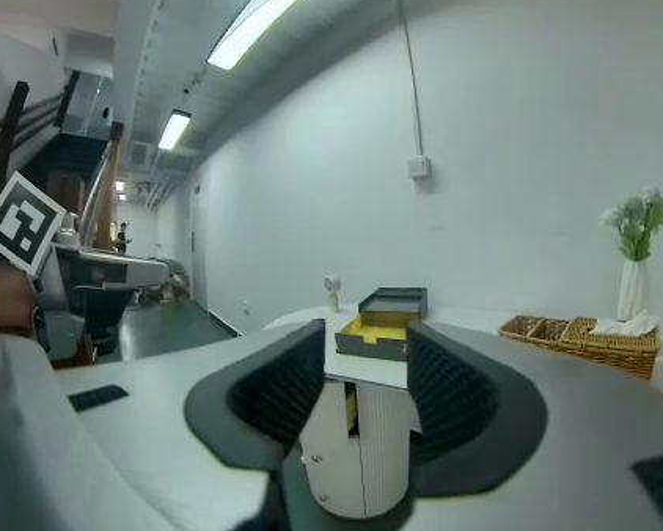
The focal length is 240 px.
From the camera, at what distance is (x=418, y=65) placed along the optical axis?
33.37 inches

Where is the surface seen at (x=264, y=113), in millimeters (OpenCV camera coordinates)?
(-712, -1474, 2041)

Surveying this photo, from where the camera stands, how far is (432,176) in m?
0.899

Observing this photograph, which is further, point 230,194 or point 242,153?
point 230,194

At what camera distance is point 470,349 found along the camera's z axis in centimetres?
7.5

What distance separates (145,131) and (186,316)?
3.299 metres

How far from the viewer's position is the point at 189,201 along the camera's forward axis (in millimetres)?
4776

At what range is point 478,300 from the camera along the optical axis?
822 mm

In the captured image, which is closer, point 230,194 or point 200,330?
point 230,194

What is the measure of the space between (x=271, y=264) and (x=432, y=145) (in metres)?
1.531

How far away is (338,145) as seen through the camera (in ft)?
4.278

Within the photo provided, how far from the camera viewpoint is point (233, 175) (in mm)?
2637

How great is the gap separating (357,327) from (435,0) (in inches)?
64.44

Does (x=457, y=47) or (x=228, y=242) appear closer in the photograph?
(x=457, y=47)

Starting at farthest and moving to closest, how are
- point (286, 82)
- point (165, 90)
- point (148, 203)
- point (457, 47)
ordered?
point (148, 203) → point (165, 90) → point (286, 82) → point (457, 47)

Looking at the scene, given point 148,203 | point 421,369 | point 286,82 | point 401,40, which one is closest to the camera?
point 421,369

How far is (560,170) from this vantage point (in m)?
0.540

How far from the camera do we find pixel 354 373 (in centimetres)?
55.4

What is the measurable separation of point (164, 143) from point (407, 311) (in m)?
4.264

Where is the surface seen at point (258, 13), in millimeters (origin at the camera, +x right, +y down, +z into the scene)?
(-485, -1398, 875)

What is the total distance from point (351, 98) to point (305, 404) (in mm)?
1524

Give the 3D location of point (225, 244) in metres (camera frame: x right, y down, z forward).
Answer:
(-1.307, -0.226, 2.855)

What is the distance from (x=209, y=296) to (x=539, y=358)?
399.8cm
